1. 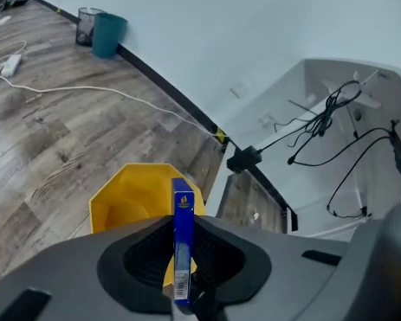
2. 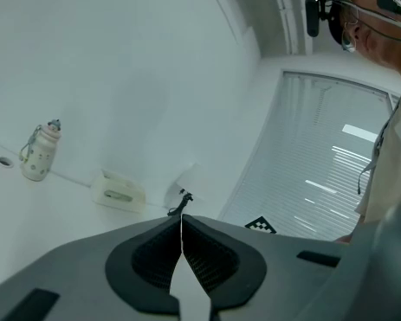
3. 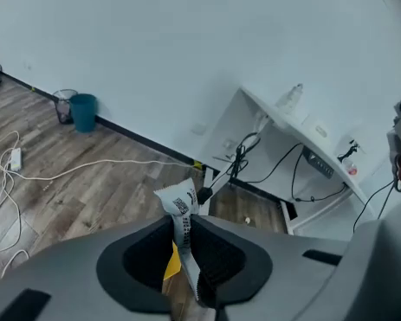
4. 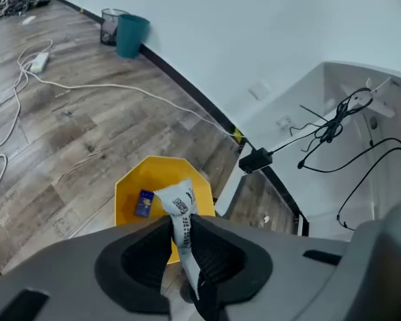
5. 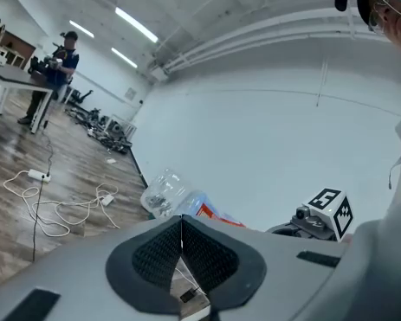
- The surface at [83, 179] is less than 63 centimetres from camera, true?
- no
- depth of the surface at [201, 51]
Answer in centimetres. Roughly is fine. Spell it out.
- two hundred twenty-one centimetres
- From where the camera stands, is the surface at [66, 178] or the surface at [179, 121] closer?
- the surface at [66, 178]
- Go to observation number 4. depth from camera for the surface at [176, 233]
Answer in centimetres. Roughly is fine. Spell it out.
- ten centimetres
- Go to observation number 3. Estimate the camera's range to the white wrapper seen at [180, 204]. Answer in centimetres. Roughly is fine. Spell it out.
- eleven centimetres
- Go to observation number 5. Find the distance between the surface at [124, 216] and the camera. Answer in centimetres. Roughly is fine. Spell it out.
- one hundred thirty-four centimetres
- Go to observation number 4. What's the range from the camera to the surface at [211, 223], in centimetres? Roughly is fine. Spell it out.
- ten centimetres
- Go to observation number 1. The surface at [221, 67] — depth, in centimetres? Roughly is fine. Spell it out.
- sixty-nine centimetres
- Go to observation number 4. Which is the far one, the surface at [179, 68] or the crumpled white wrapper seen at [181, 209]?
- the surface at [179, 68]
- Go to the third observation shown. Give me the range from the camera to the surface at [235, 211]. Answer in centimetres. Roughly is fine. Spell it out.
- one hundred eight centimetres
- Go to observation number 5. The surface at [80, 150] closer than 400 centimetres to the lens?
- yes
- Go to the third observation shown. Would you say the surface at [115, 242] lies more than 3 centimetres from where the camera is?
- yes
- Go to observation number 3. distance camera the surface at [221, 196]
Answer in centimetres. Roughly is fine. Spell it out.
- one hundred fourteen centimetres
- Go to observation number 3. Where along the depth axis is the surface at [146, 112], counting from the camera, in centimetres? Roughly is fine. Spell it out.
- ninety-six centimetres
